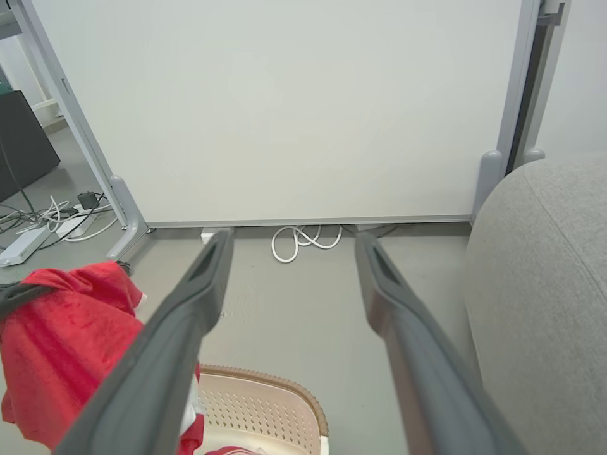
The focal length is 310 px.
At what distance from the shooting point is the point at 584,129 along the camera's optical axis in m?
0.60

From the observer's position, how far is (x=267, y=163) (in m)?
0.76

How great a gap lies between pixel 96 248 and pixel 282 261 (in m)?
0.68

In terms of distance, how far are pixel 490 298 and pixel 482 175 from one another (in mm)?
406

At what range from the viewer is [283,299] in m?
0.72

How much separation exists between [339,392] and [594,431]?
392 mm

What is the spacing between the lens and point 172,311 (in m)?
0.07

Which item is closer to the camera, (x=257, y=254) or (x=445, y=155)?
(x=445, y=155)

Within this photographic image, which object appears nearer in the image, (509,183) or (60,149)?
(509,183)

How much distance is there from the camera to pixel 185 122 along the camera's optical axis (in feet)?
2.39

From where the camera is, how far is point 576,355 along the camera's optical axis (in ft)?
0.74

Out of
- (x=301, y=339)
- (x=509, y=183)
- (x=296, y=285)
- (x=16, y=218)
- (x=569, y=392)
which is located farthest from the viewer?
(x=16, y=218)

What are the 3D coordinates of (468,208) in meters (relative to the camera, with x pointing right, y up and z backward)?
(0.397, 0.046, -0.745)

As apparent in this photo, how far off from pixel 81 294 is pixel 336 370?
461mm

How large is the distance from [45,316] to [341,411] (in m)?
0.45

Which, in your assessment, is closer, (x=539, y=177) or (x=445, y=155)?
(x=539, y=177)

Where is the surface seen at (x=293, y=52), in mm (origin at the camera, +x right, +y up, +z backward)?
(-20, 347, -604)

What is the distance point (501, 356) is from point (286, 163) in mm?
574

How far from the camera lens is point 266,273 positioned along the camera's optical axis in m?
0.80

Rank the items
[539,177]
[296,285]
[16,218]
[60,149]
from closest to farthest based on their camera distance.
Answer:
[539,177] < [296,285] < [16,218] < [60,149]

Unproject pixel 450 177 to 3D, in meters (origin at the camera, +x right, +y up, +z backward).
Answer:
(0.335, 0.115, -0.706)

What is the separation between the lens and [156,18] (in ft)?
1.98

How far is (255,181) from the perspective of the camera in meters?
0.80
